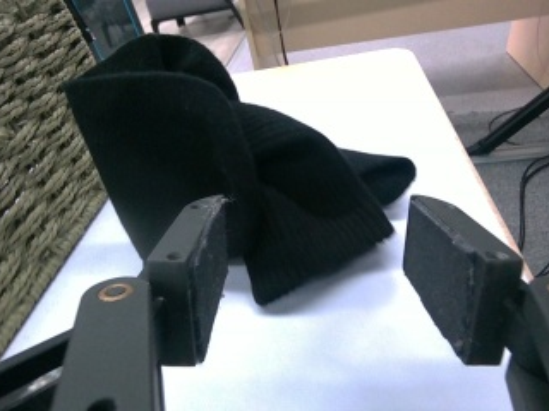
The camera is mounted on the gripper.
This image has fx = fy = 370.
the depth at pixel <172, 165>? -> Roughly 0.157 m from the viewpoint.
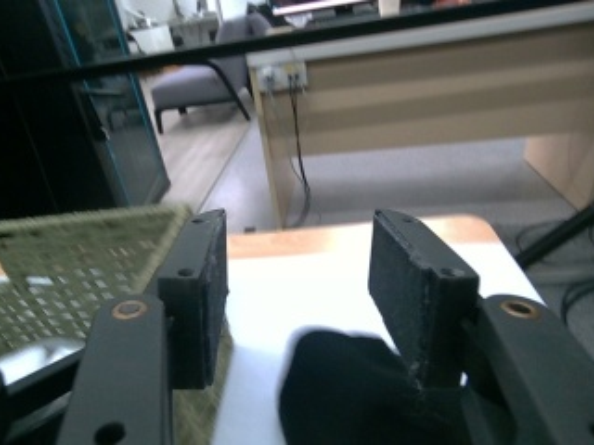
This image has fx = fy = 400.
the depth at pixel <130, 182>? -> Roughly 1.687 m from the viewpoint.
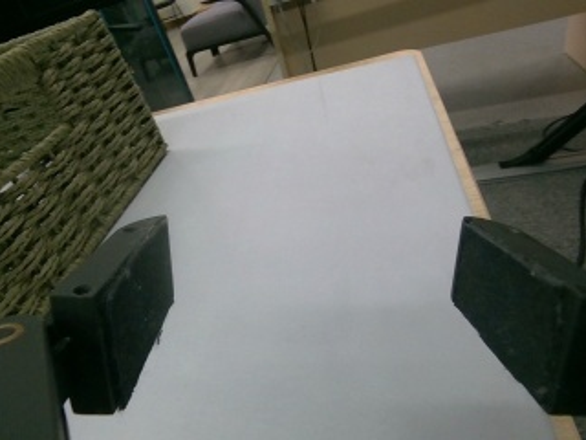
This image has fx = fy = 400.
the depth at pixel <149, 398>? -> Roughly 0.160 m from the viewpoint.
